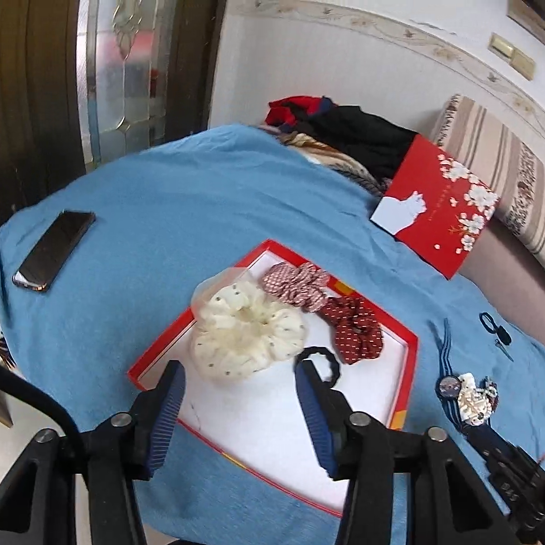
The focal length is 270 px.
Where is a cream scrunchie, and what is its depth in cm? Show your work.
Location: (243, 332)
Opposite edges: (220, 272), (260, 371)
Apparent span = √((260 − 220)² + (371 − 272)²) = 107 px
Physical span ≈ 10.7 cm
Distance from the camera = focal length × physical span / apparent span = 270 × 10.7 / 107 = 27.0 cm
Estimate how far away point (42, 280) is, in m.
0.29
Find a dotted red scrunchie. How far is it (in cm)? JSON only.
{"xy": [354, 327], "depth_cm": 30.2}
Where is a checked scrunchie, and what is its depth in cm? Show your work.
Location: (296, 283)
Opposite edges: (271, 267), (328, 300)
Apparent span = √((328 − 271)² + (300 − 267)²) = 66 px
Physical span ≈ 8.0 cm
Distance from the camera = focal length × physical span / apparent span = 270 × 8.0 / 66 = 32.7 cm
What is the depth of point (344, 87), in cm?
66.5
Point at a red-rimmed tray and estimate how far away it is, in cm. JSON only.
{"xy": [409, 376], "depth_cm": 28.3}
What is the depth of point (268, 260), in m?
0.38
